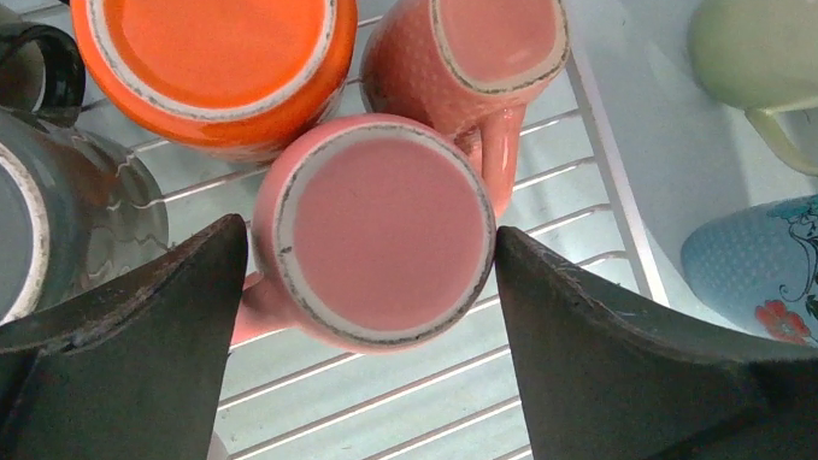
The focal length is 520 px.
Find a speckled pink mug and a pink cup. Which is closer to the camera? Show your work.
Speckled pink mug: at (468, 45), depth ≈ 15.4 cm
Pink cup: at (372, 225), depth ≈ 13.0 cm
Compare the depths: 13.0 < 15.4
Closer: pink cup
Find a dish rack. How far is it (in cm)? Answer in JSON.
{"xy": [319, 404], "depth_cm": 27.2}
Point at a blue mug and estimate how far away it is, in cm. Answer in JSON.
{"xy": [784, 259], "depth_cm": 22.1}
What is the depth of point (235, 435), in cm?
26.6
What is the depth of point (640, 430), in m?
0.07
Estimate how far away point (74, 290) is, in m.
0.14
